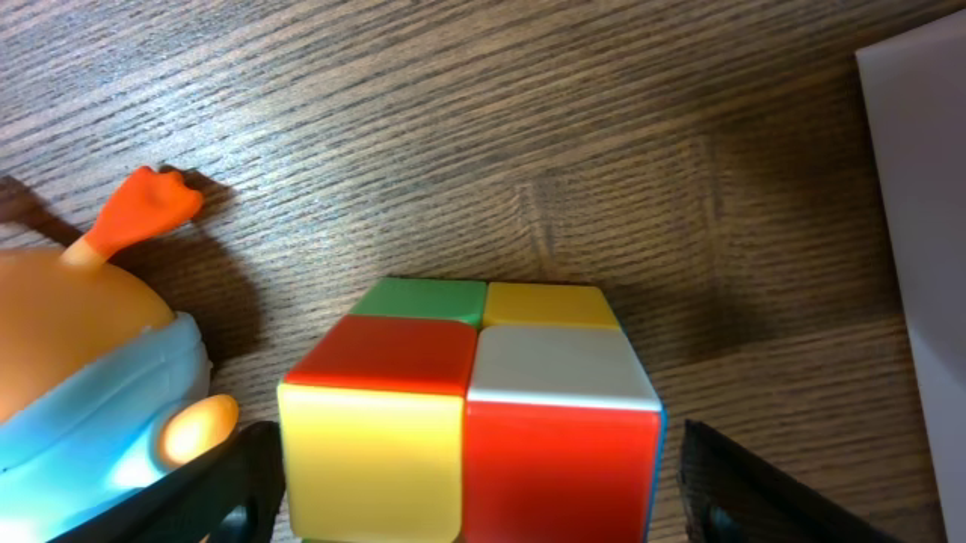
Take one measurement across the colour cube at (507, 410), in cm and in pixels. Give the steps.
Actual size ~ 4.9 cm
Opposite edges: (279, 410), (661, 410)
Size in the image = 661 - 279 = 382 px
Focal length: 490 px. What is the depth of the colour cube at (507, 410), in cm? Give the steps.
Depth = focal length * actual size / size in the image = 490 * 4.9 / 382 = 6.3 cm
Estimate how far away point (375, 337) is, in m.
0.077
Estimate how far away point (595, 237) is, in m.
0.107
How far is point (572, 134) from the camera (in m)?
0.101
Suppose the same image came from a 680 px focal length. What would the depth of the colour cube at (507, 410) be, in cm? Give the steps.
Depth = focal length * actual size / size in the image = 680 * 4.9 / 382 = 8.7 cm
